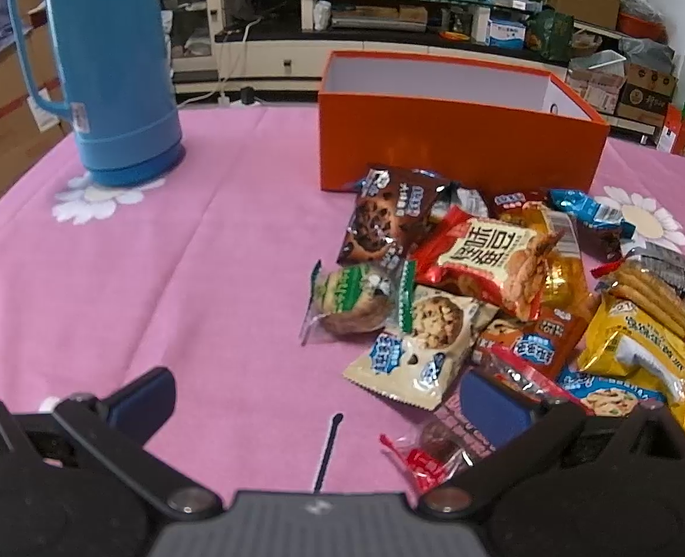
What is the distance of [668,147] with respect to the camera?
1444 mm

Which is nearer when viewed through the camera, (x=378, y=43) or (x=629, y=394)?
(x=629, y=394)

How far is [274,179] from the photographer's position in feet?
1.47

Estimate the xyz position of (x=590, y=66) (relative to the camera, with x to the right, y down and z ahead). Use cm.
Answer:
(99.2, -82.3, 137.9)

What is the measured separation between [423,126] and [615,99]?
160.9 centimetres

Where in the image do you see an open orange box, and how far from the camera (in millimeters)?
(462, 143), 380 millimeters

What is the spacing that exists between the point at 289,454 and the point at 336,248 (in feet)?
0.60

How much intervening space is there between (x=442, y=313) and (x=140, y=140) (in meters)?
0.35

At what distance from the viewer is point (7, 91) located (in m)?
0.95

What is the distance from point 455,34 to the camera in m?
1.47

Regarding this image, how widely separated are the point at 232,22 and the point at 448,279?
1716 mm

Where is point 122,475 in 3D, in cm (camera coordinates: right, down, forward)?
(-3.8, 3.5, 6.5)

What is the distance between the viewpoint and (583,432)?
8.3 cm

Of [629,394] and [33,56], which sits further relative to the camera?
[33,56]

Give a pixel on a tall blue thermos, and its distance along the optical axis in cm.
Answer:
[106, 34], 33.8 cm

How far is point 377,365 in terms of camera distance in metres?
0.27

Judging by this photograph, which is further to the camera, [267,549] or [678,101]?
[678,101]

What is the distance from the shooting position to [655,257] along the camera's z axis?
11.56 inches

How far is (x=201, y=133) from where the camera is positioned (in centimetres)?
53.4
